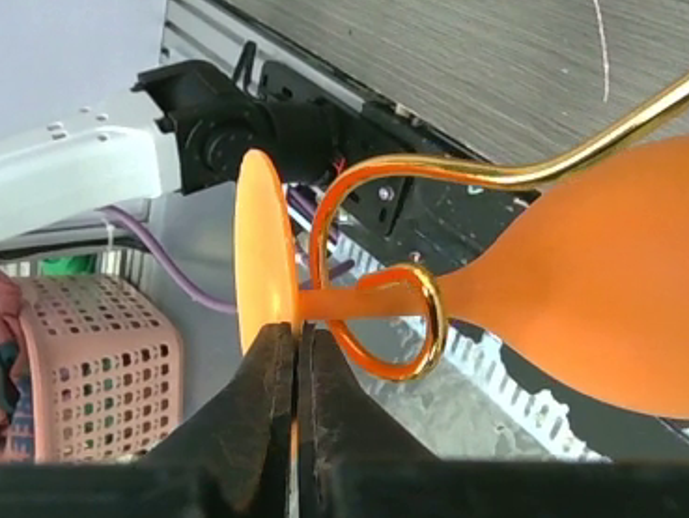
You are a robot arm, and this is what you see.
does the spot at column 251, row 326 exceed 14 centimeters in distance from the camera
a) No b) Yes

b

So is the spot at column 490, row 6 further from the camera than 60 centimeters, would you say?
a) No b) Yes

a

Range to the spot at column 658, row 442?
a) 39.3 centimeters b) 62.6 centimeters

a

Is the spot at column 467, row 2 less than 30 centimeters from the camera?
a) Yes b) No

b

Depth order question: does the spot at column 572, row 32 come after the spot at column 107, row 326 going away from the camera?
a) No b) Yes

a

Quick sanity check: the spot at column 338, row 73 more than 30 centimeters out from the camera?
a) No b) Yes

b

